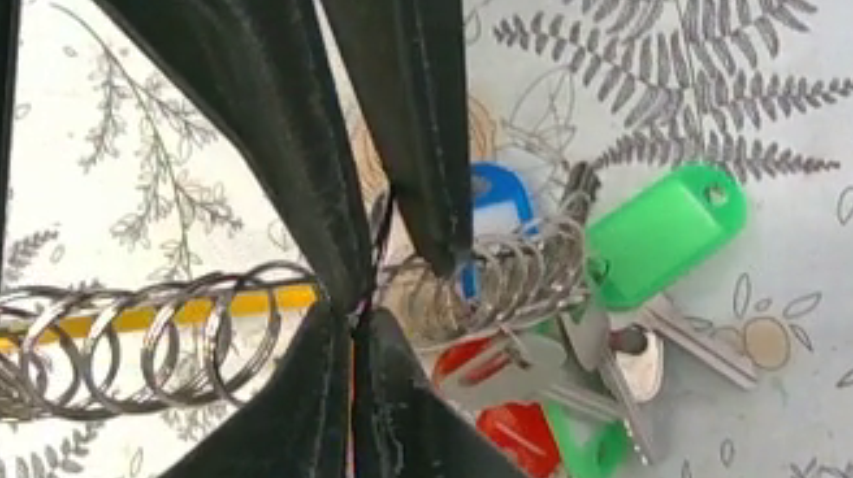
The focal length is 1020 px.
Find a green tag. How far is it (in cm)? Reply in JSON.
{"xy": [659, 232], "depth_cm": 24.1}
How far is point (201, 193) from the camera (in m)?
0.272
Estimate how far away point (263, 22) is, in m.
0.115
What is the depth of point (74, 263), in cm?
27.1
